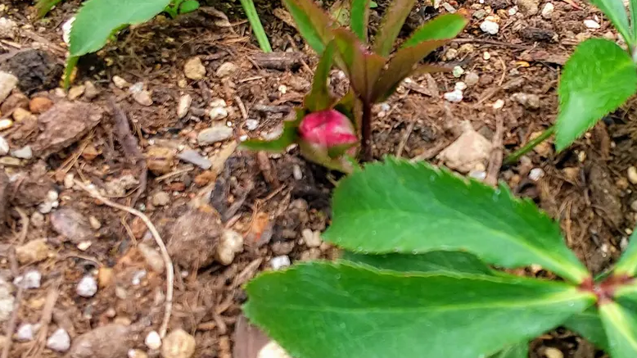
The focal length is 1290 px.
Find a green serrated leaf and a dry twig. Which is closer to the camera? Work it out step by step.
Green serrated leaf: at (402, 317), depth ≈ 33.0 cm
Dry twig: at (159, 245), depth ≈ 37.1 cm
Comparison: 33.0 < 37.1
Closer to the camera: green serrated leaf
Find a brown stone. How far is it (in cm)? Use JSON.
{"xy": [65, 125], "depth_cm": 39.2}
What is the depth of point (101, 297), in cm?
36.3
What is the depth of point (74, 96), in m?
0.41
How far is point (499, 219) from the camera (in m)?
0.35
